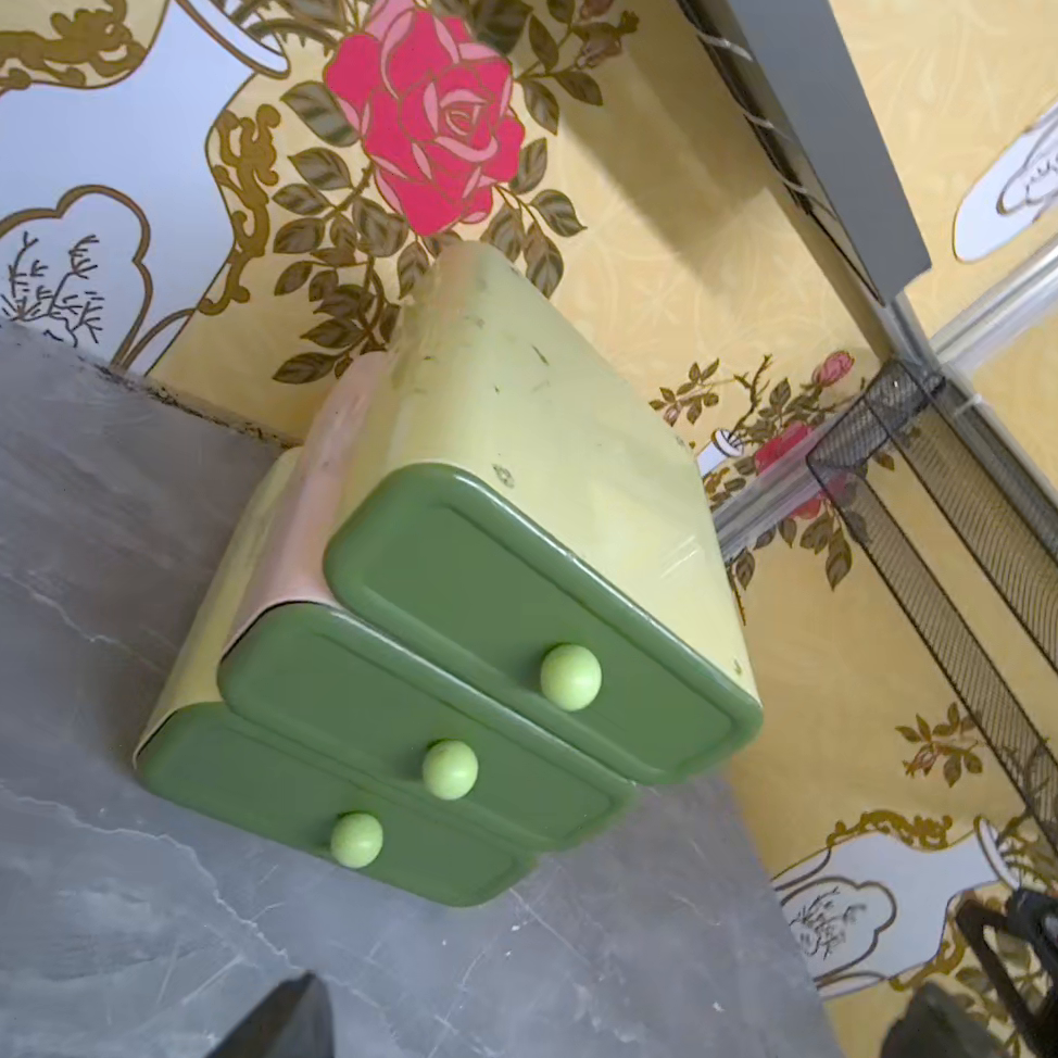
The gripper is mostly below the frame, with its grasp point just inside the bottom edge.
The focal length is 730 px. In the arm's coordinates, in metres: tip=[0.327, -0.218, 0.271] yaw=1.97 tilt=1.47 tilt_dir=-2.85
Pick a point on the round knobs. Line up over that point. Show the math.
Round knobs: pixel (571, 674)
Spot straight below the gripper: below the picture
Offset right in the picture ≈ 0.051 m
Offset up in the picture ≈ 0.162 m
Picture right, in the arm's axes = (cos(yaw), sin(yaw)) = (cos(1.97), sin(1.97)) = (-0.389, 0.921)
Picture up, in the arm's axes = (-sin(yaw), cos(yaw)) = (-0.921, -0.389)
Move = offset right * picture right + offset up * picture up = 0.051 * (-0.389, 0.921) + 0.162 * (-0.921, -0.389) = (-0.169, -0.016) m
New position = tip + move = (0.327, -0.218) + (-0.169, -0.016) = (0.158, -0.234) m
Distance to move = sqrt((-0.169)^2 + (-0.016)^2) = 0.170 m
Lined up to begin with (within 0.02 m)? 0.170 >= 0.02, so no
